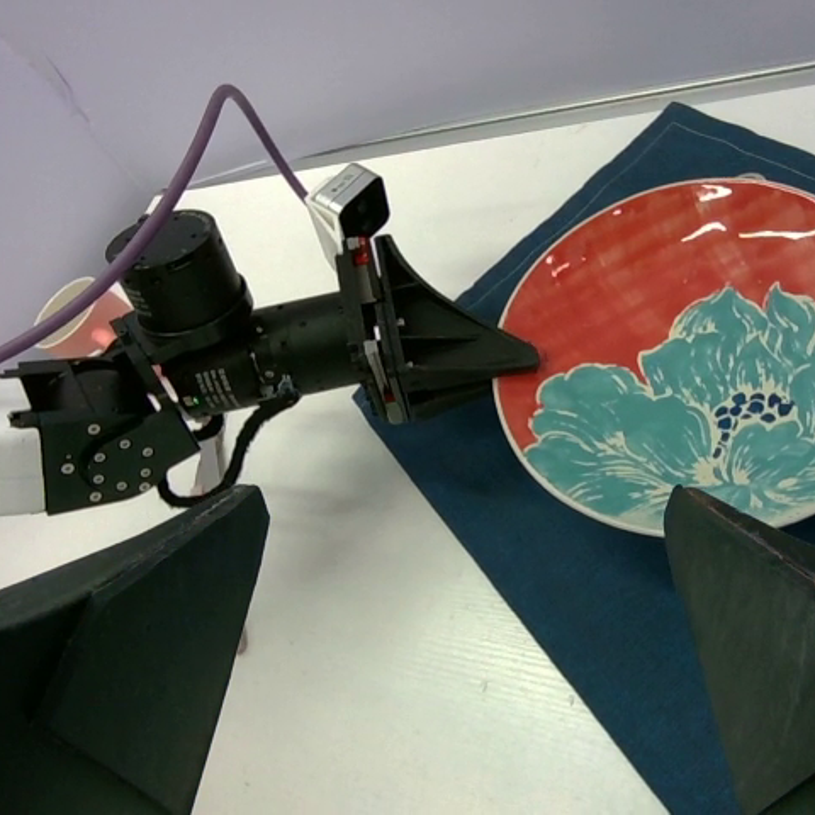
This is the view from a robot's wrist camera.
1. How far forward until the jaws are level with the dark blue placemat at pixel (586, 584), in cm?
9.4
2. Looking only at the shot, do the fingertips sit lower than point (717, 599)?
no
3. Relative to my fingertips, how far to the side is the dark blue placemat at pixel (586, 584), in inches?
right: 2.8
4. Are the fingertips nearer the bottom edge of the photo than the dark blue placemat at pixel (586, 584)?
no
